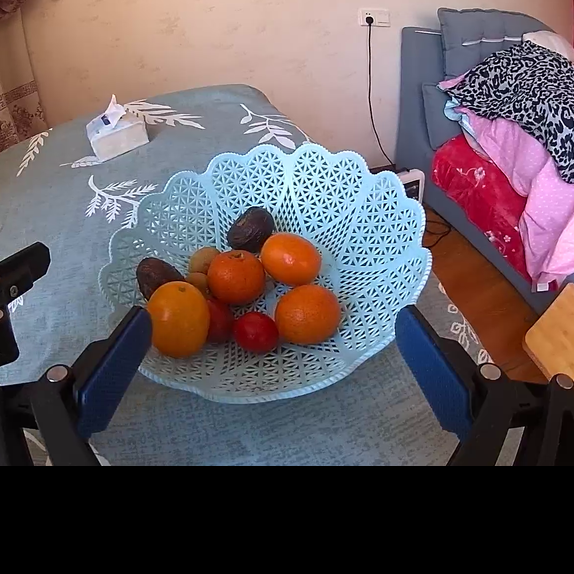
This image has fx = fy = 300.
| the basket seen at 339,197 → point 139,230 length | 0.17 m |
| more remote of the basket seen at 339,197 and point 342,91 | point 342,91 |
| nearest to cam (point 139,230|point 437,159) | point 139,230 |
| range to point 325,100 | 1.35 m |
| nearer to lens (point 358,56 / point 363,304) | point 363,304 |
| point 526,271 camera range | 0.89 m |
